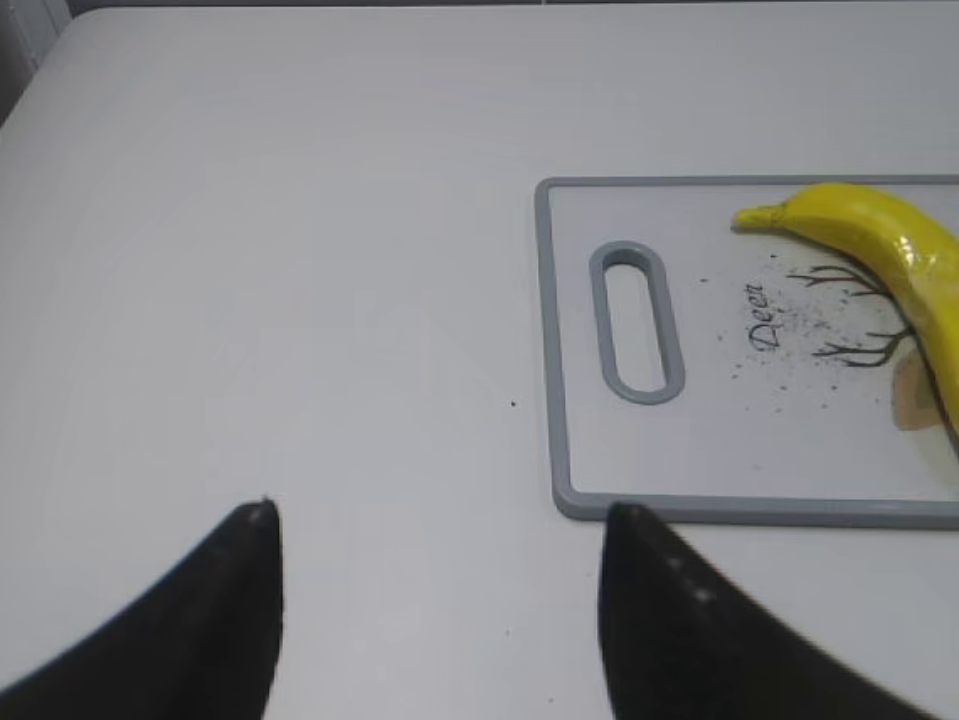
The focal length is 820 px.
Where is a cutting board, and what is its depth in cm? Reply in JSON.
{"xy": [572, 354], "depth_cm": 42.3}
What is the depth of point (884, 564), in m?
0.351
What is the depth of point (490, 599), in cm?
34.7
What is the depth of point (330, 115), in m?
0.568
